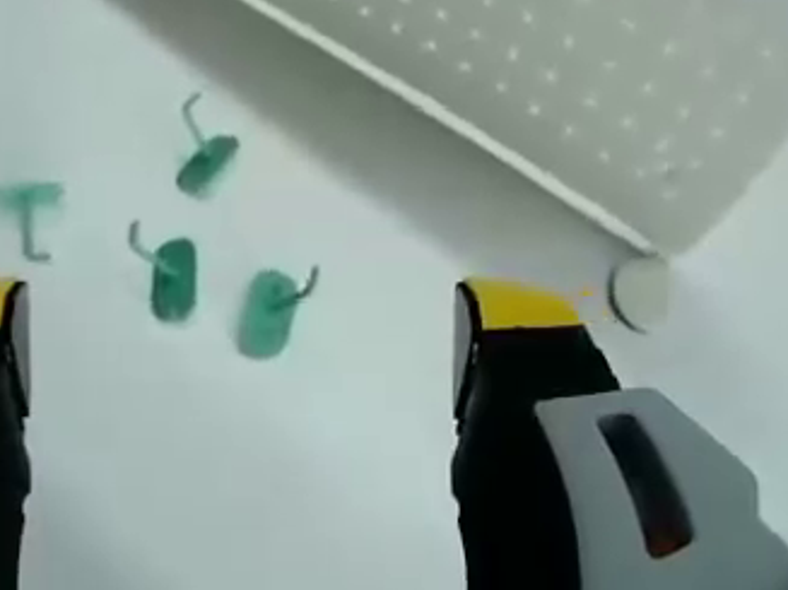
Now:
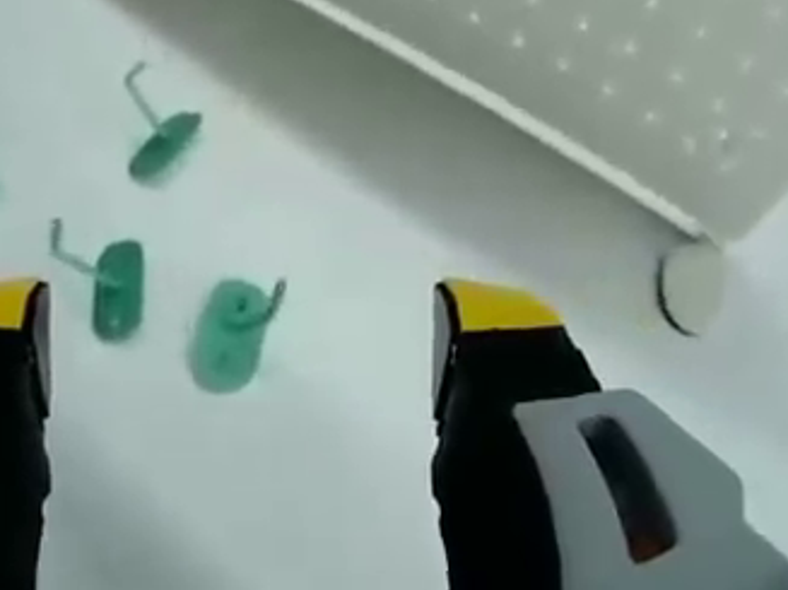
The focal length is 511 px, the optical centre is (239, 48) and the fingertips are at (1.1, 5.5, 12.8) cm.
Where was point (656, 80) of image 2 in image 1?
[611, 124]
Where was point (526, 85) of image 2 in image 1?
[505, 124]
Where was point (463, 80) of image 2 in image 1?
[454, 118]
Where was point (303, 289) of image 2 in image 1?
[329, 279]
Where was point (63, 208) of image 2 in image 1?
[127, 212]
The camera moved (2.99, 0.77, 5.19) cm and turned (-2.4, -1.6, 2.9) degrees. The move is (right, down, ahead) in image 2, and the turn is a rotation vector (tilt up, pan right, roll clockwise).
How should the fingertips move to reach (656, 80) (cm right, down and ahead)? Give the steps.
In image 1: (611, 124)
Lens distortion: too large to triangulate
Depth by eye ≈ 16.8 cm
Right of the camera ≈ 18.2 cm
Down from the camera ≈ 1.4 cm
From the fingertips = (right, down, depth) - fingertips = (18.2, 1.4, 16.8) - (1.1, 5.5, 12.8) = (17.1, -4.1, 4.0) cm
Between the fingers? no
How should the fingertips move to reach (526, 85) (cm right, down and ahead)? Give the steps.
In image 1: (505, 124)
Lens distortion: too large to triangulate
Depth by eye ≈ 22.9 cm
Right of the camera ≈ 14.5 cm
Down from the camera ≈ 1.9 cm
From the fingertips = (right, down, depth) - fingertips = (14.5, 1.9, 22.9) - (1.1, 5.5, 12.8) = (13.4, -3.6, 10.1) cm
Between the fingers? no
